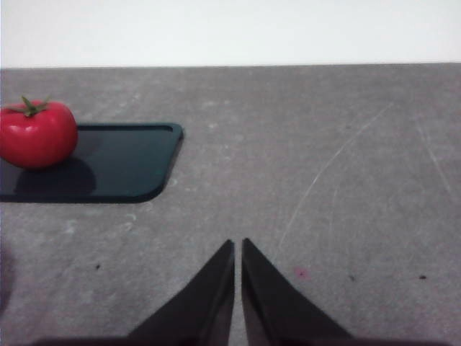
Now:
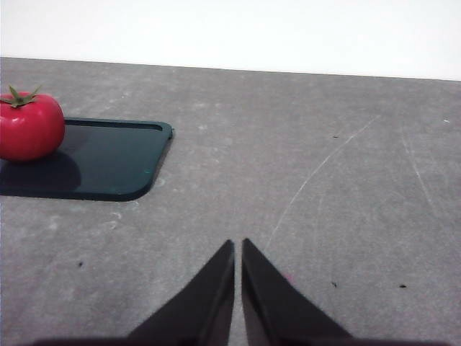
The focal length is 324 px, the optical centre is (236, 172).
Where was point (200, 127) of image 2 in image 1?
[210, 126]
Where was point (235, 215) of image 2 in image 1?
[248, 211]
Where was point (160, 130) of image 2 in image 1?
[171, 130]
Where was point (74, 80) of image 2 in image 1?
[85, 86]
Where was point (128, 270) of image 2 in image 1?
[144, 271]
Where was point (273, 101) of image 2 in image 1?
[282, 95]
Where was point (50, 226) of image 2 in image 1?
[67, 231]
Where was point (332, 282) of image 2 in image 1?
[349, 276]
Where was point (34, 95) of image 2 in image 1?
[46, 103]
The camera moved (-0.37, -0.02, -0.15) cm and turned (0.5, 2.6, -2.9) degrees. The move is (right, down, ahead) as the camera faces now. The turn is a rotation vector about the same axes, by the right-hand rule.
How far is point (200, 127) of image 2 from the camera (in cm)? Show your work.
In image 1: (210, 126)
Lens distortion: small
Without the rotation = (210, 126) rotated by (-0.5, -2.6, 2.9) degrees = (197, 127)
Parallax in x = 197 - 200 = -3 px, too small to triangulate
Depth by eye ≈ 45.4 cm
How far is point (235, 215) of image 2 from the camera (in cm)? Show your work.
In image 1: (248, 211)
Lens distortion: small
Without the rotation = (248, 211) rotated by (-0.5, -2.6, 2.9) degrees = (231, 214)
Parallax in x = 231 - 235 = -4 px, too small to triangulate
Depth by eye ≈ 30.7 cm
